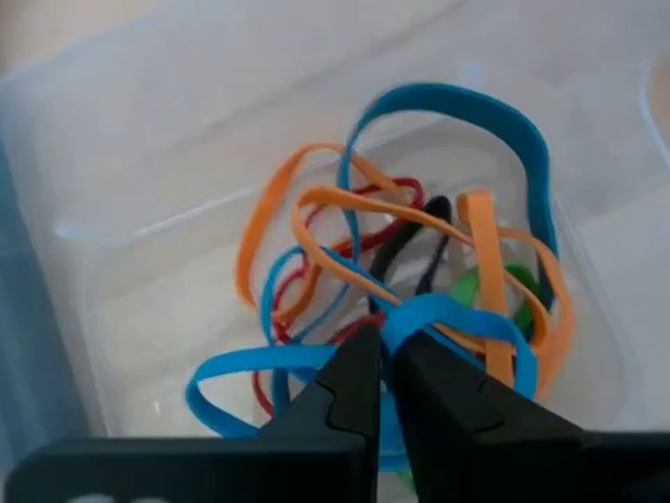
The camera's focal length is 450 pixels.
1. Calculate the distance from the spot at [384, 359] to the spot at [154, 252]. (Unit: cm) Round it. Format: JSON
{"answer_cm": 11}
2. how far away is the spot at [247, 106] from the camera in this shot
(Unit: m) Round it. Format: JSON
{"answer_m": 0.18}
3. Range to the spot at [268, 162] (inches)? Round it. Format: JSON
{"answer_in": 7}
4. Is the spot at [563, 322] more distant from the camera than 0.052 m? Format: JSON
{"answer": true}
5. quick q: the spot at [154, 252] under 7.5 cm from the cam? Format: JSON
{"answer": false}
